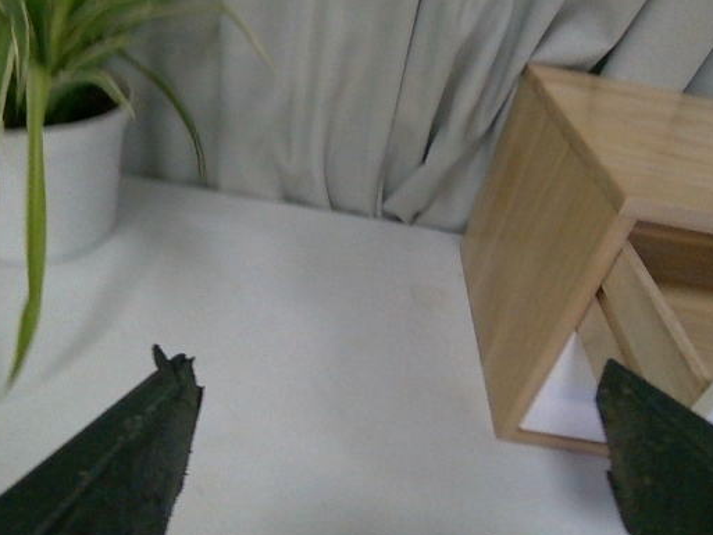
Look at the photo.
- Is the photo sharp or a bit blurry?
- The photo is a bit soft and blurry.
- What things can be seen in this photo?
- A potted plant, a wooden box with a drawer, a curtain, a white table and dark gripper fingers
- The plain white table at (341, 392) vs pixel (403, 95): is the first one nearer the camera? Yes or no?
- yes
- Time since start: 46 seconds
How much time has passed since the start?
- 46 seconds have passed since the start.
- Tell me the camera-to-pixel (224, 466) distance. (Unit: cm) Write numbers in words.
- thirty-six centimetres
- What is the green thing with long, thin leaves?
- A potted plant
